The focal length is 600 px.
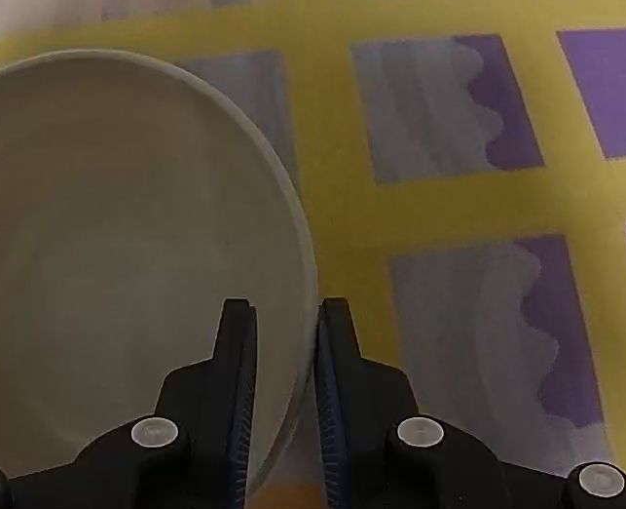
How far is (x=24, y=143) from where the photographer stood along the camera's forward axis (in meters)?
0.151

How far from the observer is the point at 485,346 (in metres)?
0.178

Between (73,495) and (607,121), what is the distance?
212mm

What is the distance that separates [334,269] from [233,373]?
0.309 ft

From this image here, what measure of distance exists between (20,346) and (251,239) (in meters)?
0.081

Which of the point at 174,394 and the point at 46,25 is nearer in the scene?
the point at 174,394

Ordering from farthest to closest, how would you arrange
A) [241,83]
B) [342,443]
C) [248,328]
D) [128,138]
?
[241,83]
[128,138]
[248,328]
[342,443]

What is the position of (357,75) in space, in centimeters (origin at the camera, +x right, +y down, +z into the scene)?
(1.7, -6.4, 21.1)

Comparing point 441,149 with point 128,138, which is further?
point 441,149

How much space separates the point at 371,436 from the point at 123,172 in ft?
0.353

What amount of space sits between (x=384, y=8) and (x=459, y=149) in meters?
0.068

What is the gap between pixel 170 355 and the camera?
0.163 m

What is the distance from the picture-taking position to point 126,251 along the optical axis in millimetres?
166

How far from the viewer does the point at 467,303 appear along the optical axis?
7.21 inches

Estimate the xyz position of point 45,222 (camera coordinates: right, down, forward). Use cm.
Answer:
(-7.8, -0.7, 16.4)

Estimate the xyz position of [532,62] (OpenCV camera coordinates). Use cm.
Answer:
(8.6, -7.1, 21.3)

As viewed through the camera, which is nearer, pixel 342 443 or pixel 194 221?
pixel 342 443

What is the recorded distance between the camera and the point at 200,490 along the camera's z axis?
7.7 centimetres

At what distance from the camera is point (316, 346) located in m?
0.114

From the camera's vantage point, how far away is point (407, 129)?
20.4 cm

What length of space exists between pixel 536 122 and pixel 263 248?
0.121 m

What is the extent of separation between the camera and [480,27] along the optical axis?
0.718 ft

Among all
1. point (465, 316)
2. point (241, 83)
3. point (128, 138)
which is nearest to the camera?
point (128, 138)
